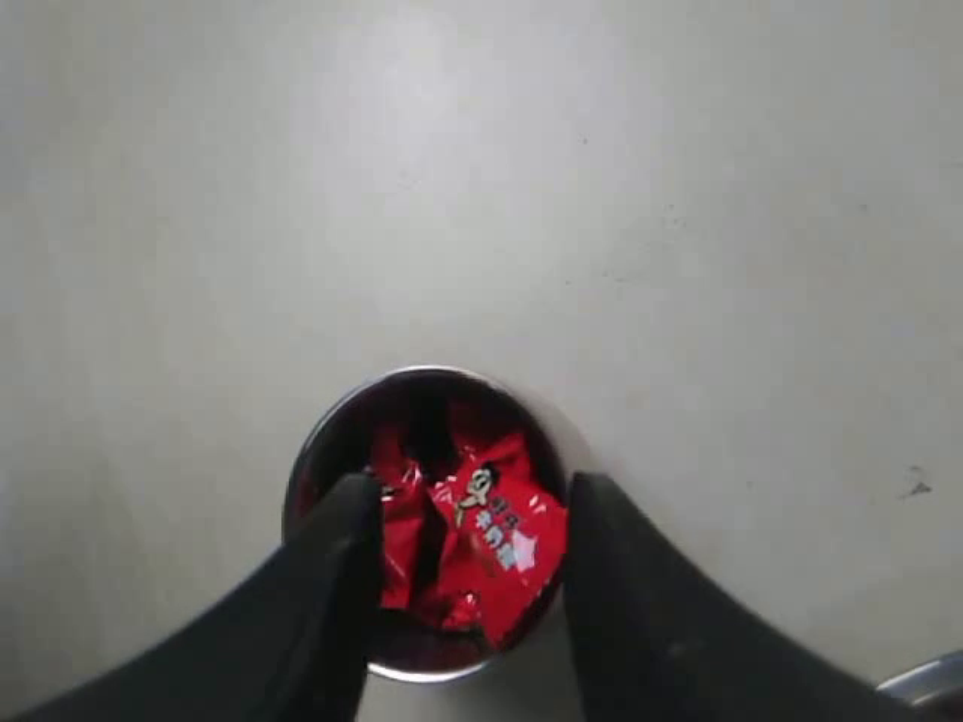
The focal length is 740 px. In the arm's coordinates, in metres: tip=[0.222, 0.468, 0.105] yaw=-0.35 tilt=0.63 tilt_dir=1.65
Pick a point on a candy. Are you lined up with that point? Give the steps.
Candy: pixel (500, 546)
Where the gripper would land if it went straight down: (534, 516)
Gap right in the picture ≈ -0.008 m
Gap up in the picture ≈ -0.007 m
Picture right, in the arm's axes = (cos(yaw), sin(yaw)) = (cos(-0.35), sin(-0.35)) = (0.939, -0.343)
Picture up, in the arm's axes = (-sin(yaw), cos(yaw)) = (0.343, 0.939)
Move = gap right × picture right + gap up × picture up = -0.008 × (0.939, -0.343) + (-0.007) × (0.343, 0.939) = (-0.010, -0.004) m
Target = tip + move = (0.222, 0.468) + (-0.010, -0.004) = (0.212, 0.464) m
Length of the move = √((-0.010)² + (-0.004)²) = 0.011 m
Lined up (within 0.02 m)? 0.011 < 0.02, so yes
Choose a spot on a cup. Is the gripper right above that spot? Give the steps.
Cup: pixel (423, 375)
Where the gripper would land if it went straight down: (534, 516)
Gap right in the picture ≈ -0.025 m
Gap up in the picture ≈ 0.031 m
Picture right, in the arm's axes = (cos(yaw), sin(yaw)) = (cos(-0.35), sin(-0.35)) = (0.939, -0.343)
Picture up, in the arm's axes = (-sin(yaw), cos(yaw)) = (0.343, 0.939)
Move = gap right × picture right + gap up × picture up = -0.025 × (0.939, -0.343) + 0.031 × (0.343, 0.939) = (-0.013, 0.038) m
Target = tip + move = (0.222, 0.468) + (-0.013, 0.038) = (0.209, 0.506) m
Length of the move = √((-0.013)² + 0.038²) = 0.040 m
Lined up (within 0.02 m)? 0.040 ≥ 0.02, so no
